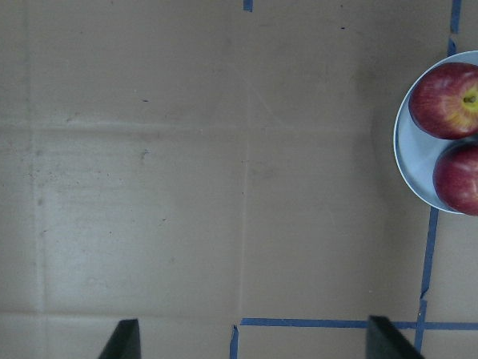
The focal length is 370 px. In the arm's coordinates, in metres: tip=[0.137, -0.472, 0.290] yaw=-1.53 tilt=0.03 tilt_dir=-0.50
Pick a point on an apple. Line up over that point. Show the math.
Apple: pixel (443, 103)
Spot straight below the gripper: (232, 222)
Offset right in the image ≈ 0.204 m
Offset up in the image ≈ 0.124 m
Image right, in the arm's axes = (cos(yaw), sin(yaw)) = (cos(-1.53), sin(-1.53)) = (0.041, -0.999)
Image up, in the arm's axes = (-sin(yaw), cos(yaw)) = (0.999, 0.041)
Move = offset right × image right + offset up × image up = 0.204 × (0.041, -0.999) + 0.124 × (0.999, 0.041) = (0.132, -0.199) m
Target = tip + move = (0.137, -0.472) + (0.132, -0.199) = (0.269, -0.671) m
Length of the move = √(0.132² + (-0.199)²) = 0.239 m
Lined up already (within 0.02 m)? 0.239 ≥ 0.02, so no
